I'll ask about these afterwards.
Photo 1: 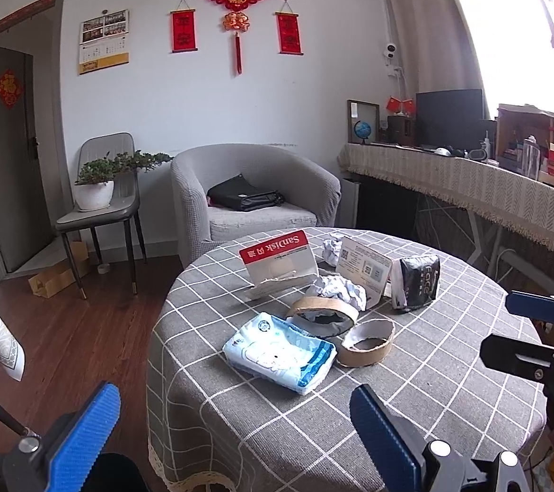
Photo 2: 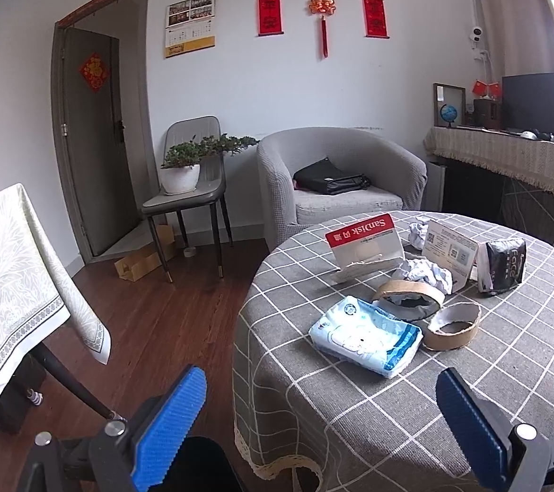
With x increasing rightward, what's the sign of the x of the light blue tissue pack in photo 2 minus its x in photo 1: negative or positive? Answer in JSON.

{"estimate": "positive"}

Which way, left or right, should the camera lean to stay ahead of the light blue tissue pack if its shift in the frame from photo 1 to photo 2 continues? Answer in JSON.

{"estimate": "right"}

